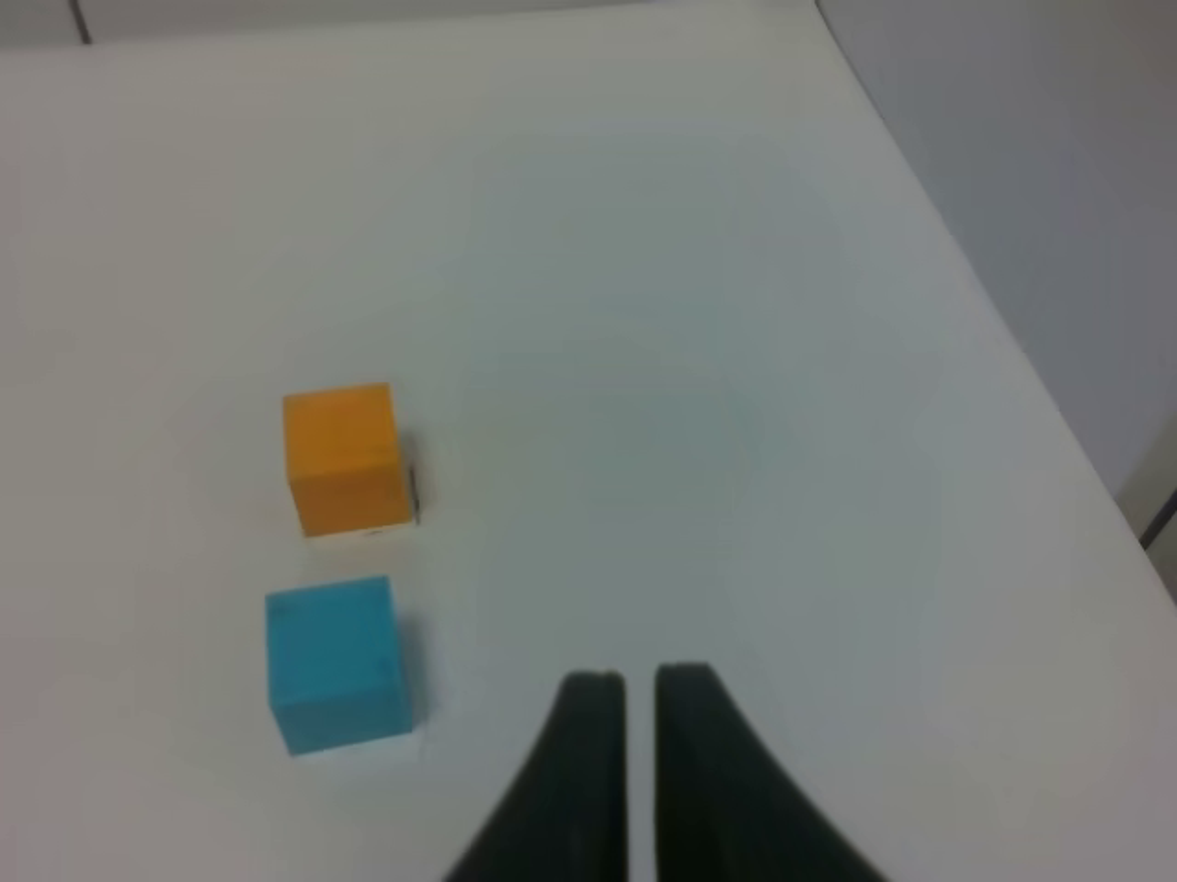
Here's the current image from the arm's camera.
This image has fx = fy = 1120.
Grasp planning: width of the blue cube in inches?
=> 1.6 in.
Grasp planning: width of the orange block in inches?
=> 1.6 in.
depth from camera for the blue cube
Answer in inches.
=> 14.4 in.
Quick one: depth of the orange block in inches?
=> 16.1 in.
